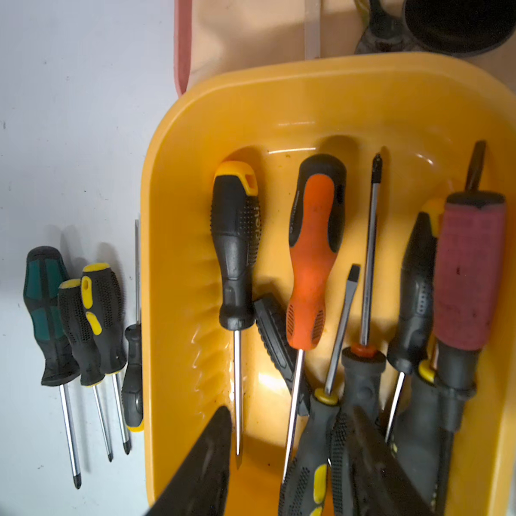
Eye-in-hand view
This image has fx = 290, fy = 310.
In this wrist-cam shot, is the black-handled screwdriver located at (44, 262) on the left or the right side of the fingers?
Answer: left
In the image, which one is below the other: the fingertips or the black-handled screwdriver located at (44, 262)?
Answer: the fingertips
